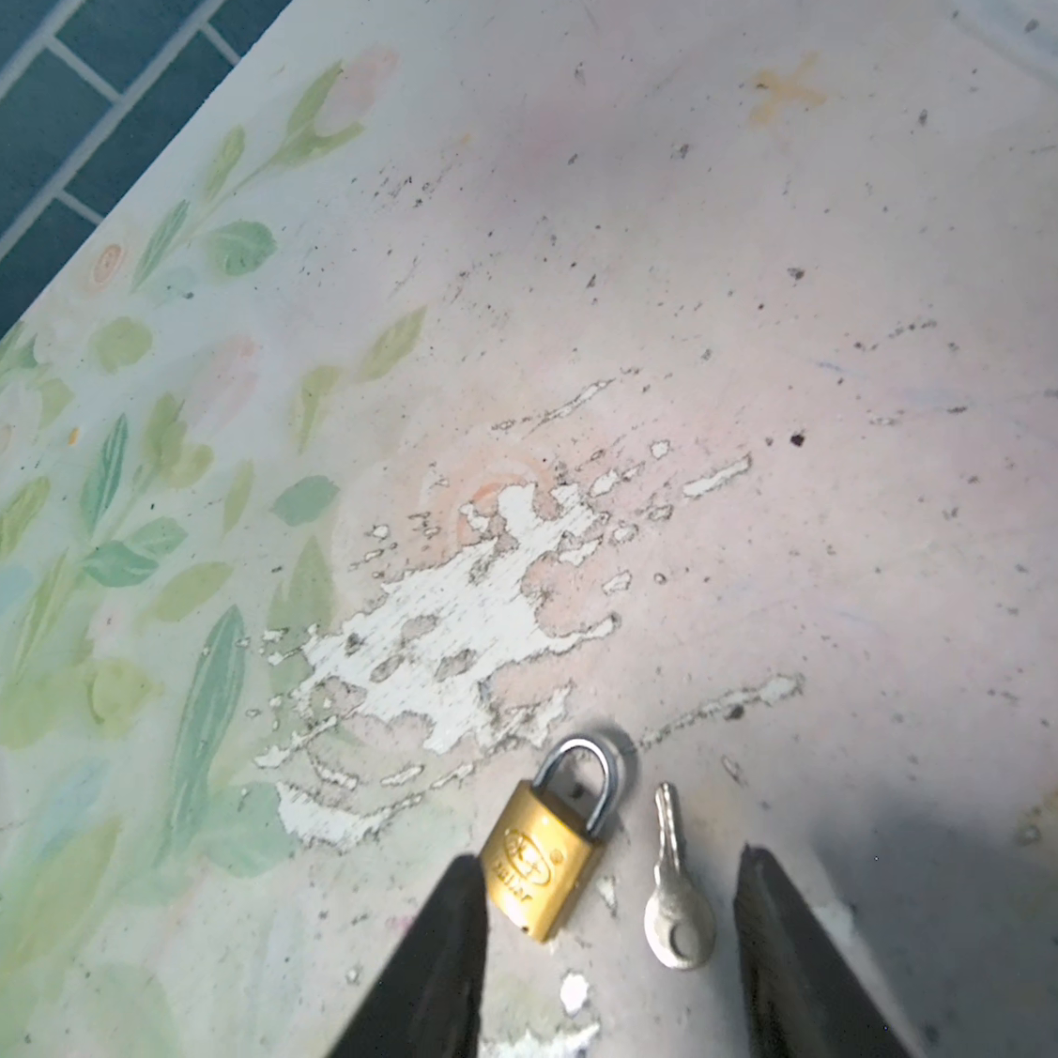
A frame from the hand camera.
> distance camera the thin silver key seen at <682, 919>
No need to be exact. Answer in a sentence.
The distance between the lens and the thin silver key seen at <682, 919> is 12 cm.
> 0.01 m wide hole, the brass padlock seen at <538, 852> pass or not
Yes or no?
No.
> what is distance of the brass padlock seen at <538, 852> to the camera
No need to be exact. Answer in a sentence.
The range from the camera to the brass padlock seen at <538, 852> is 12 cm.
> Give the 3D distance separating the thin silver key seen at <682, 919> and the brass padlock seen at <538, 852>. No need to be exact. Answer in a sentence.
The 3D distance between the thin silver key seen at <682, 919> and the brass padlock seen at <538, 852> comes to 3 cm.
